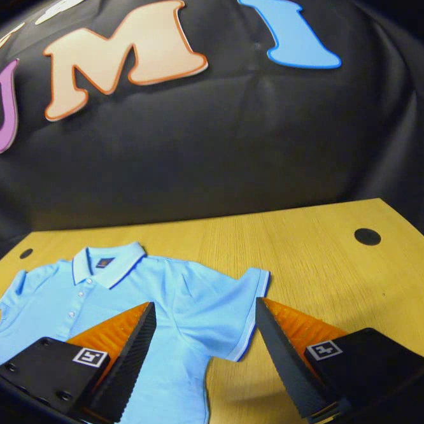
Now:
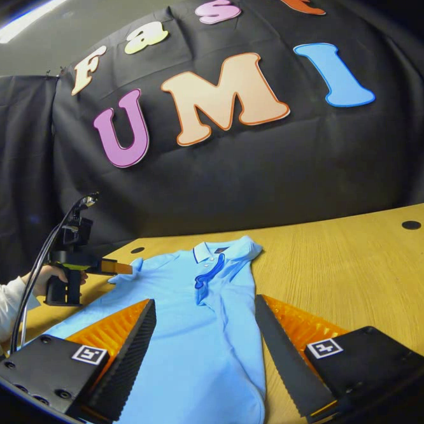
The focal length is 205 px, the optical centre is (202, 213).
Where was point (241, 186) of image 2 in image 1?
[128, 171]
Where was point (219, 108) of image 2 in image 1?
[104, 66]
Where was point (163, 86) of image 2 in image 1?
[46, 50]
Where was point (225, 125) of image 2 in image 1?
[108, 86]
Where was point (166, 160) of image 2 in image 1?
[38, 140]
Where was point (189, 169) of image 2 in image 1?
[61, 150]
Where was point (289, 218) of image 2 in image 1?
[196, 210]
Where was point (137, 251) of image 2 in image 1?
[26, 255]
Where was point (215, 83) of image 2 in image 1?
[108, 35]
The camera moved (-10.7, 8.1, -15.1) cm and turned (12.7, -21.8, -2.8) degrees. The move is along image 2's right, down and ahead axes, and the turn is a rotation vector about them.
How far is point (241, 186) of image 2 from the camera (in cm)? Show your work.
In image 1: (128, 171)
Lens distortion: too large to triangulate
Estimated depth ≈ 60.1 cm
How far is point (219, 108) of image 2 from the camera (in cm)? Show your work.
In image 1: (104, 66)
Lens distortion: too large to triangulate
Estimated depth ≈ 53.9 cm
